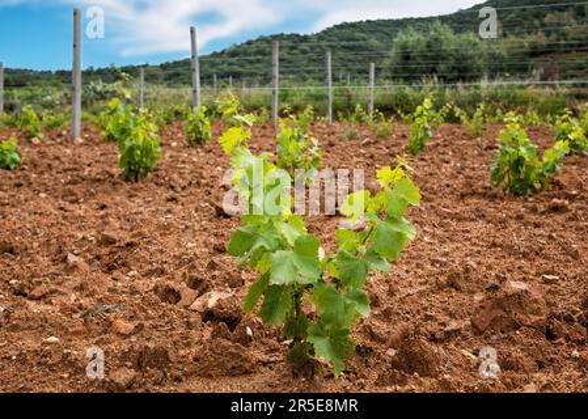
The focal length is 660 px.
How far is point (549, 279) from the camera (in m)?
3.668
